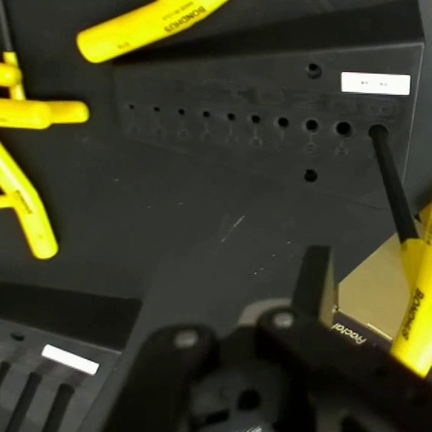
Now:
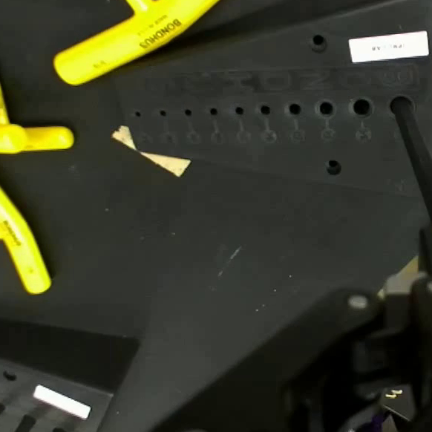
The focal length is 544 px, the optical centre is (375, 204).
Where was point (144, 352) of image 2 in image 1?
[143, 313]
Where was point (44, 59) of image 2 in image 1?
[63, 37]
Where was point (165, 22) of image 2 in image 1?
[190, 9]
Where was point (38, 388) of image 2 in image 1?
[47, 347]
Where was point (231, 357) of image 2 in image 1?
[226, 316]
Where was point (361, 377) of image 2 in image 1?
on the gripper
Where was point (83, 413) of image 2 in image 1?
[91, 370]
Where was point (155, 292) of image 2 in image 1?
[158, 257]
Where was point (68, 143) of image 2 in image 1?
[84, 117]
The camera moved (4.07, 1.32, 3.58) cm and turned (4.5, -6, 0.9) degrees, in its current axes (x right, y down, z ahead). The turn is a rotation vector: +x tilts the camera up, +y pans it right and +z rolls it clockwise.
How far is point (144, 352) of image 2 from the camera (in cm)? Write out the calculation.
In image 1: (143, 313)
Lens distortion: small
Without the rotation = (143, 313) rotated by (-4.5, 6, -0.9) degrees = (206, 356)
Shift in x = 206 − 144 = 62 px
Pixels from centre = 206 − 375 = -169 px
Depth = (focal length × move right − pixels from centre × move ahead) ÷ shift = (544 × 4.07 − (-169) × 3.58) ÷ 62 = (2214.08 − (-605.02)) ÷ 62 = 2819.1 ÷ 62 = 45.5 cm
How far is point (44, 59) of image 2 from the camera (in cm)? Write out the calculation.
In image 1: (63, 37)
Lens distortion: small
Without the rotation = (63, 37) rotated by (-4.5, 6, -0.9) degrees = (138, 94)
Shift in x = 138 − 44 = 94 px
Pixels from centre = 138 − 375 = -237 px
Depth = (focal length × move right − pixels from centre × move ahead) ÷ shift = (544 × 4.07 − (-237) × 3.58) ÷ 94 = (2214.08 − (-848.46)) ÷ 94 = 3062.54 ÷ 94 = 32.6 cm
